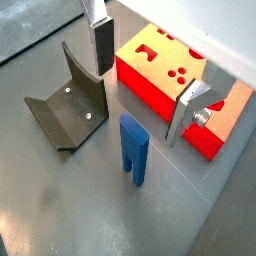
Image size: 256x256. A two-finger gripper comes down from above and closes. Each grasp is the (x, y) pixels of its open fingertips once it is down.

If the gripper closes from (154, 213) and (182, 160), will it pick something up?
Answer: No

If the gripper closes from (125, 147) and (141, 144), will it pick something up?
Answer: No

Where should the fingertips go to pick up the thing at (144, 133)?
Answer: [[113, 145], [153, 145]]

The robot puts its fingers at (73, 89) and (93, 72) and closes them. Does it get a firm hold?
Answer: Yes

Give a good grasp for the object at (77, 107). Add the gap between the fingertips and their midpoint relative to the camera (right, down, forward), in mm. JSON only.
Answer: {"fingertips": [[68, 76], [83, 63]], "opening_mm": 38, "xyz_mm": [-98, -89, 313]}

